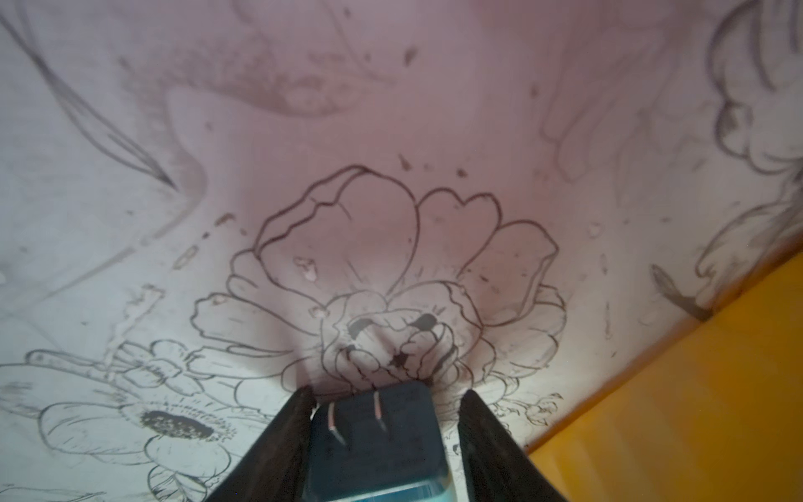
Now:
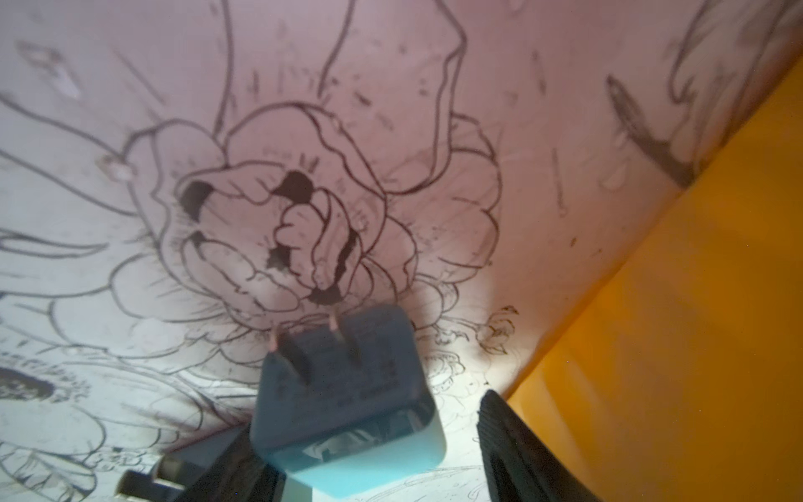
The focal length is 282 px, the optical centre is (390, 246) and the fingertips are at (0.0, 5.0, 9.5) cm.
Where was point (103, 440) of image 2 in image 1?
[226, 468]
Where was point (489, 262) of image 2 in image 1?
[546, 365]
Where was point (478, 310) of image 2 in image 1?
[531, 395]
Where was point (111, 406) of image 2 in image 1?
[243, 446]
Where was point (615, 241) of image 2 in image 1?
[644, 353]
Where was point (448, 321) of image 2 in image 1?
[506, 402]
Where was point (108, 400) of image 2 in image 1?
[243, 442]
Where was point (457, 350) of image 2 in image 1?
[509, 421]
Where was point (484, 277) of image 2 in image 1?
[541, 374]
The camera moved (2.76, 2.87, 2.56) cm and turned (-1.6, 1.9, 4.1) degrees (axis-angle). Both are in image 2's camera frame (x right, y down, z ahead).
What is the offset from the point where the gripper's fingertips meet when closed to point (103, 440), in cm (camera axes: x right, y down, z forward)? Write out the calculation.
In image 1: (226, 468)
Lens distortion: small
Without the rotation = (226, 468) rotated by (1.6, -1.9, -4.1) degrees = (233, 471)
Parallax in x = 233 - 103 = 130 px
Pixels from centre = 233 - 390 = -157 px
Depth = (focal length * move right - pixels from centre * move ahead) / parallax = (282 * 2.76 - (-157) * 2.56) / 130 = (778.32 - (-401.92)) / 130 = 1180.24 / 130 = 9.1 cm
Right of the camera: about -9.3 cm
Down from the camera: about 5.9 cm
Offset = (right, down, depth) - fingertips = (-9.3, 5.9, 9.1) - (0.0, 5.0, 9.5) = (-9.3, 0.9, -0.4) cm
If I closed now, would that point be between the fingertips? no
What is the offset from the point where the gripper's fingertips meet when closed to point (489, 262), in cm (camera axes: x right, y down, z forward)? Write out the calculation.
In image 1: (546, 365)
Lens distortion: small, but non-square pixels can throw off triangulation
Depth: about 7.7 cm
Right of the camera = (x - centre x) * depth / focal length = (489 - 390) * 7.7 / 282 = 2.7 cm
Down from the camera = (y - centre y) * depth / focal length = (262 - 246) * 7.7 / 282 = 0.4 cm
Offset = (right, down, depth) - fingertips = (2.7, 0.4, 7.7) - (0.0, 5.0, 9.5) = (2.7, -4.6, -1.8) cm
If I closed now, would that point be between the fingertips? no
